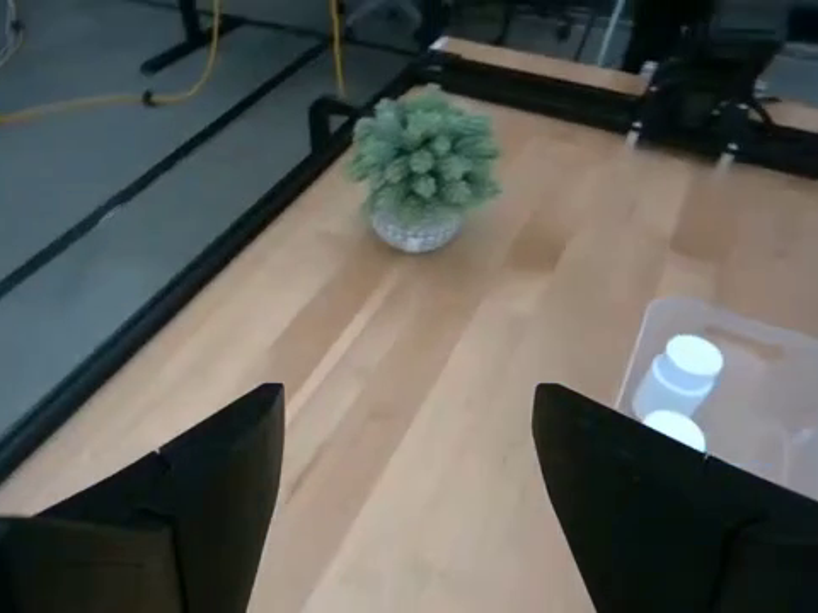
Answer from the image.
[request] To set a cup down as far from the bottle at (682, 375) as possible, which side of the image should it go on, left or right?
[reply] left
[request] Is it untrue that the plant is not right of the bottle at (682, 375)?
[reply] no
